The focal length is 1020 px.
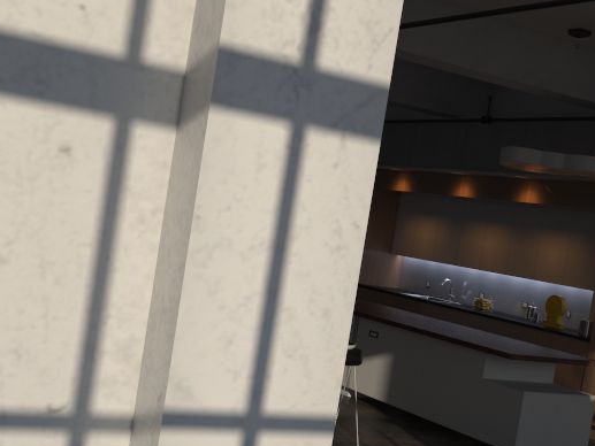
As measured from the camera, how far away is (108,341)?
2.01 metres

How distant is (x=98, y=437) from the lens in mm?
2014

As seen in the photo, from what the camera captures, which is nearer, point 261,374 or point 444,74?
point 261,374

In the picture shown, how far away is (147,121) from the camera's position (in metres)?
2.02

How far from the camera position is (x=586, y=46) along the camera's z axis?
10335mm

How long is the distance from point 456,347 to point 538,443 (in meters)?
1.18

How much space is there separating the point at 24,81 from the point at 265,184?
19.5 inches

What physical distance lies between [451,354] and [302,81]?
26.0ft

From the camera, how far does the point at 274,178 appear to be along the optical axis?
2019 millimetres

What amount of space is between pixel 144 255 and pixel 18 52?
461mm

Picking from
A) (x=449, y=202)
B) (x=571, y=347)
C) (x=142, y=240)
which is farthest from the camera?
(x=449, y=202)

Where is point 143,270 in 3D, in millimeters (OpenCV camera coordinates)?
(-310, 96, 2036)

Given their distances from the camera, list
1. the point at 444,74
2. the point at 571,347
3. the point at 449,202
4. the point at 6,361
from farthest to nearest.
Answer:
the point at 449,202 → the point at 444,74 → the point at 571,347 → the point at 6,361

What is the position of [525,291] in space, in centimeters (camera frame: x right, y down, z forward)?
(288, 87, 1299)

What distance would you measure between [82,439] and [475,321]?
10884 mm

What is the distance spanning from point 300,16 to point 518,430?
24.3ft

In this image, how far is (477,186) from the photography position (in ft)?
42.2

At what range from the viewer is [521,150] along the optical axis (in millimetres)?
9338

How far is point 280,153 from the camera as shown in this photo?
2022mm

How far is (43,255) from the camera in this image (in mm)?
1926

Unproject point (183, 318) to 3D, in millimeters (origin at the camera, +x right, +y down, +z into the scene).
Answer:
(-219, 184, 1942)

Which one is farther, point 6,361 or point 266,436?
point 266,436

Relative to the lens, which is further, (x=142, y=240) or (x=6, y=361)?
(x=142, y=240)
